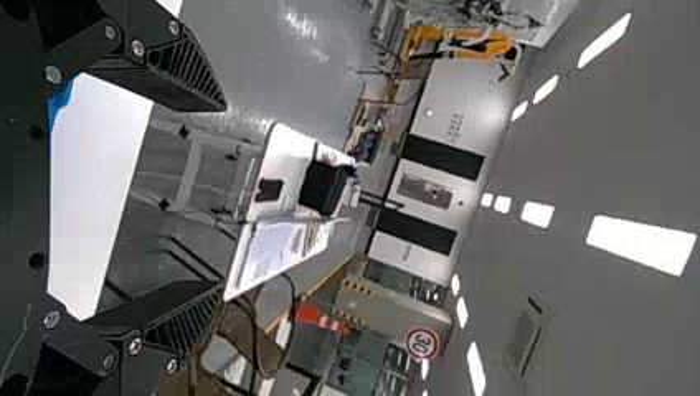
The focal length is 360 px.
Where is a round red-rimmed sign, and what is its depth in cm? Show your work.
Pixel: (421, 342)
Opposite edges: (405, 343), (438, 343)
Apparent span = 438 - 405 = 33 px
Real span ≈ 42.9 cm
Depth = focal length × real span / apparent span = 360 × 42.9 / 33 = 468.0 cm
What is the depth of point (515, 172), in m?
6.76
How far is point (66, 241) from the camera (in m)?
0.49
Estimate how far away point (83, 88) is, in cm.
43.8
